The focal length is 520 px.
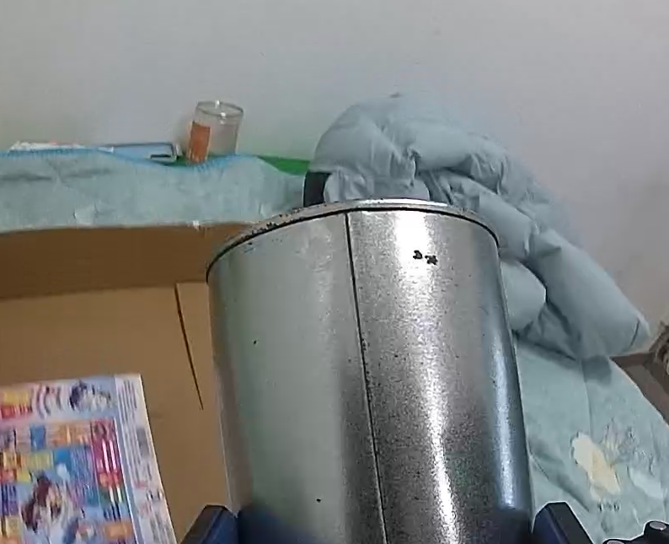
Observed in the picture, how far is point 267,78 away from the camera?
0.95m

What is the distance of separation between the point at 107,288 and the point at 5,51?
0.55 metres

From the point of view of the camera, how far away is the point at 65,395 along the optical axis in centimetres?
37.5

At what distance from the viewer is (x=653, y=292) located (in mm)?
2031

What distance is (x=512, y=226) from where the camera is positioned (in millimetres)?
648

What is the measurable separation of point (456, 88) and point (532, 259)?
0.62 meters

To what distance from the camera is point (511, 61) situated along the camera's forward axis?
110.7 cm

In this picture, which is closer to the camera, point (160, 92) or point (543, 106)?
point (160, 92)

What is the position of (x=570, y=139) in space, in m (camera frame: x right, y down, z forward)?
(0.643, -0.396, 1.318)

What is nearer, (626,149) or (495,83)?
(495,83)

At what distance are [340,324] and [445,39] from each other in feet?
3.54

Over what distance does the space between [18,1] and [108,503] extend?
2.652 ft

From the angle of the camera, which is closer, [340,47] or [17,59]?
[17,59]

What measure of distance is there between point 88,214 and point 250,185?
27.6 cm

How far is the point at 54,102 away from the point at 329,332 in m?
0.92

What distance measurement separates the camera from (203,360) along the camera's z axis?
491 millimetres

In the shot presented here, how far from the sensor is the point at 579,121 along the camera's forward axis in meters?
1.28

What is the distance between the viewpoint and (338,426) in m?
0.10

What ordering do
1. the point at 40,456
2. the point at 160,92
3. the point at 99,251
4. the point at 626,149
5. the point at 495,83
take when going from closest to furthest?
the point at 40,456 → the point at 99,251 → the point at 160,92 → the point at 495,83 → the point at 626,149

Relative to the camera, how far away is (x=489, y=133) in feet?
4.00

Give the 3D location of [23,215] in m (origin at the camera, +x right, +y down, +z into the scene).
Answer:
(-0.443, -0.100, 0.644)

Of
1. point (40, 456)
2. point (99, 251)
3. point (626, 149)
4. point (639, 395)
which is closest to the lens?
point (40, 456)

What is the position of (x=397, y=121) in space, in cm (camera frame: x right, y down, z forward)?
(8.3, -21.1, 69.9)
